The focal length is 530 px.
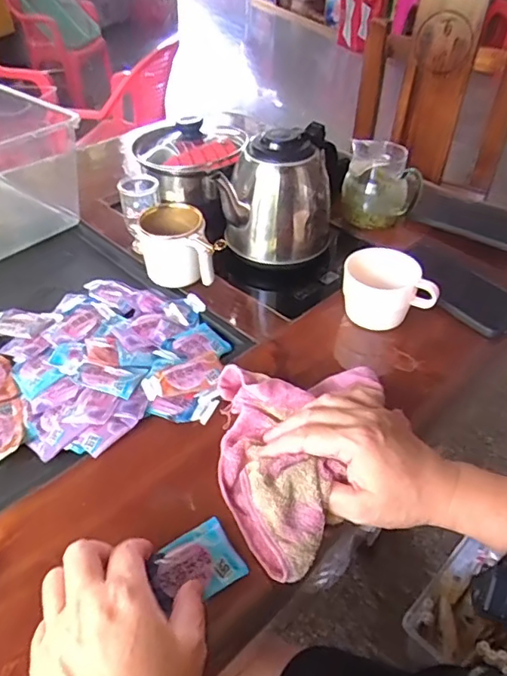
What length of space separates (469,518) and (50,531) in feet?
1.019

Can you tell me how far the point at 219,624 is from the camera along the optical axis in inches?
13.90

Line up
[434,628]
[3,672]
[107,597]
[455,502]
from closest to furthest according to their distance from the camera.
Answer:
[107,597] < [3,672] < [455,502] < [434,628]

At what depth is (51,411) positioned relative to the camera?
19.10 inches

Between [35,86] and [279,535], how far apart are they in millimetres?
2227

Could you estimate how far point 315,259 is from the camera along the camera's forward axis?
66.3cm

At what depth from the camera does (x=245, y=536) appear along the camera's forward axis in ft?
1.288

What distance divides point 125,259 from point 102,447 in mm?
317

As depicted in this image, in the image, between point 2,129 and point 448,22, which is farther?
point 2,129

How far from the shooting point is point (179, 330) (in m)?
0.573

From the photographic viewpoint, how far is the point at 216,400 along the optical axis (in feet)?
1.597

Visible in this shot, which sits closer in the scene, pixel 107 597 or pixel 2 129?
pixel 107 597

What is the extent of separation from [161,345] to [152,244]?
0.125 metres

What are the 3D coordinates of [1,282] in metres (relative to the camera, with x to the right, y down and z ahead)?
(-0.314, -0.069, 0.658)

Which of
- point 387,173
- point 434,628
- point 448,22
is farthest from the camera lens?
point 448,22

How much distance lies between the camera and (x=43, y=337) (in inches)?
22.54

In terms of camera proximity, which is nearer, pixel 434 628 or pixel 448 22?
pixel 434 628

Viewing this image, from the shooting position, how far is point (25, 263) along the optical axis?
0.689 m

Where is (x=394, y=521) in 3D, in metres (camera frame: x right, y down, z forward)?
(0.103, 0.134, 0.383)

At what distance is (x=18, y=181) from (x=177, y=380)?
540 millimetres

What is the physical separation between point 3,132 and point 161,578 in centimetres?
173.6

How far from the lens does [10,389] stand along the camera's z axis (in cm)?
51.9

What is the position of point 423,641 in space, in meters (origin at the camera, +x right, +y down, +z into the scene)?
(0.284, 0.508, 0.880)
